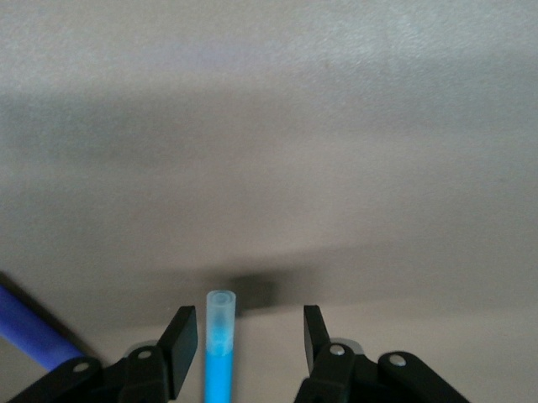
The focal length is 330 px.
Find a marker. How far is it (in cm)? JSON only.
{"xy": [220, 353], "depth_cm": 17.6}
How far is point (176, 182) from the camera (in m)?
0.16
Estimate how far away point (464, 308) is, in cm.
19.9
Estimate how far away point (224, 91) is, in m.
0.15
